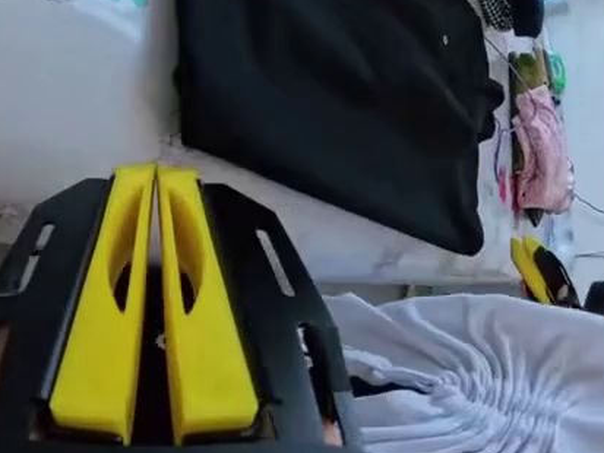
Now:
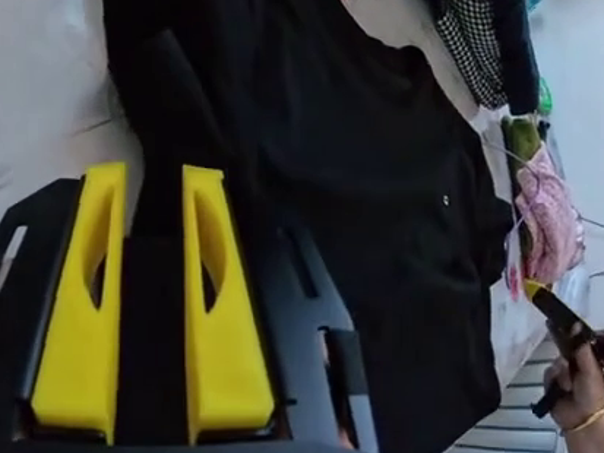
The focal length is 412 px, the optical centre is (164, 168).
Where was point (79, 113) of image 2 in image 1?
out of view
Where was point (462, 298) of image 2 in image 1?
[451, 110]
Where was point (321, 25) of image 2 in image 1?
out of view
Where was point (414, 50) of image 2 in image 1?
out of view
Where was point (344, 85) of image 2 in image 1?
out of view
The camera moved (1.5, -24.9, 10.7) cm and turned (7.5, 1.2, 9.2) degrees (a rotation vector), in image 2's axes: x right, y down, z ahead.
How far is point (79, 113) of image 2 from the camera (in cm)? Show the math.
Same point in image 1: out of view, so can't triangulate
Depth: about 25.3 cm
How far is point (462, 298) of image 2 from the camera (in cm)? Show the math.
Same point in image 1: (451, 110)
Lens distortion: too large to triangulate
Depth: about 43.3 cm
